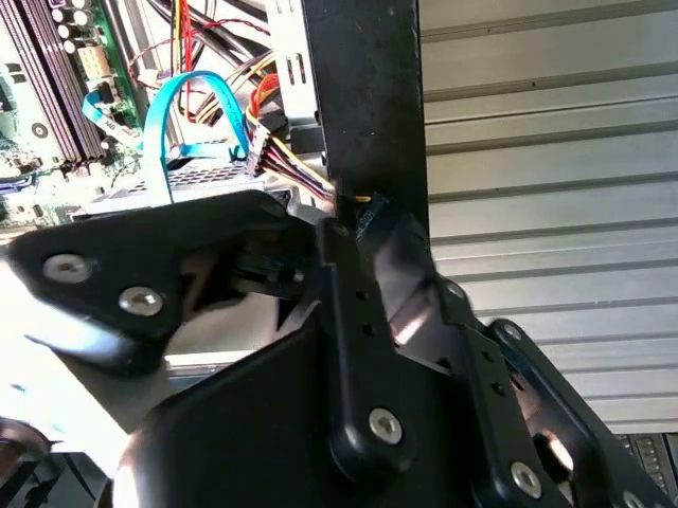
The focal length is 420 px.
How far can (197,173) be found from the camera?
227mm

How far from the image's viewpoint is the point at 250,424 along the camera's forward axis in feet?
0.205

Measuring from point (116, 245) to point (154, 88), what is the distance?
0.849 ft

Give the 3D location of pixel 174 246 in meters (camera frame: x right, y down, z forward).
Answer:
(-0.033, -0.001, 0.085)

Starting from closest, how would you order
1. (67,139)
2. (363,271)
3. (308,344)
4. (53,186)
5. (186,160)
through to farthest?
(308,344), (363,271), (186,160), (67,139), (53,186)

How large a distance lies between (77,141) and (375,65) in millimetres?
274

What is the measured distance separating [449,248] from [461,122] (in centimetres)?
10.8

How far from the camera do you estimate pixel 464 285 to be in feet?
1.259

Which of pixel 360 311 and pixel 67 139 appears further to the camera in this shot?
pixel 67 139

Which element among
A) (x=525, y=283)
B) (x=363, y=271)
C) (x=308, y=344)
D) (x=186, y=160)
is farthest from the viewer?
(x=525, y=283)

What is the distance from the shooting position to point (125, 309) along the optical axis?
0.224ft

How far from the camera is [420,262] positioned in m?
0.135

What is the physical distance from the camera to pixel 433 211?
35.1cm

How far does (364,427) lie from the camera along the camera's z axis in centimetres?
6.4

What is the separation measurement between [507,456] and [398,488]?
21mm

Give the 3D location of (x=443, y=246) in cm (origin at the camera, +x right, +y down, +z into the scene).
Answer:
(9.2, -0.5, 36.6)

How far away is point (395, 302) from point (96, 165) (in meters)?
0.284

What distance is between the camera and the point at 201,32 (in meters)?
0.238

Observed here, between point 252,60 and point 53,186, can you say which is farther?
point 53,186

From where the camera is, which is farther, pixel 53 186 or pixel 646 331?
pixel 646 331

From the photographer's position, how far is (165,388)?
7.1 cm

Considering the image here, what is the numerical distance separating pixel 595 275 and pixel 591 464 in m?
0.337

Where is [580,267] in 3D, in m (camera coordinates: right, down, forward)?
(0.214, 0.013, 0.368)
